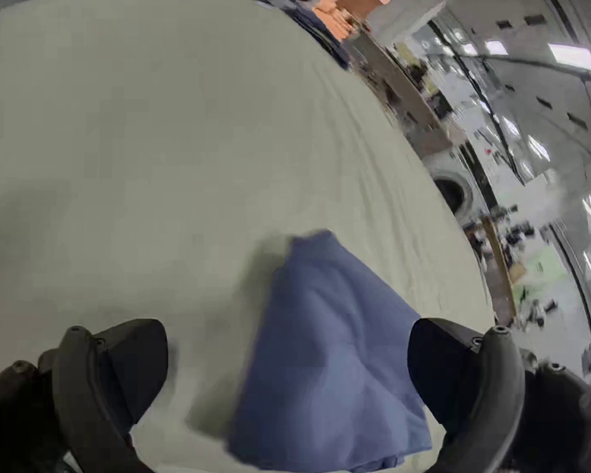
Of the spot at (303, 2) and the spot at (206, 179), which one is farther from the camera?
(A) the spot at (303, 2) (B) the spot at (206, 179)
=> (A) the spot at (303, 2)
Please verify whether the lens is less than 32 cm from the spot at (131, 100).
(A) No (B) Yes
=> (B) Yes
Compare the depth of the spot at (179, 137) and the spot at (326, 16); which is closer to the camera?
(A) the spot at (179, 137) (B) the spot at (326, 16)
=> (A) the spot at (179, 137)
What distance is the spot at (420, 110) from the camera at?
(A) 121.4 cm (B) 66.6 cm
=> (A) 121.4 cm
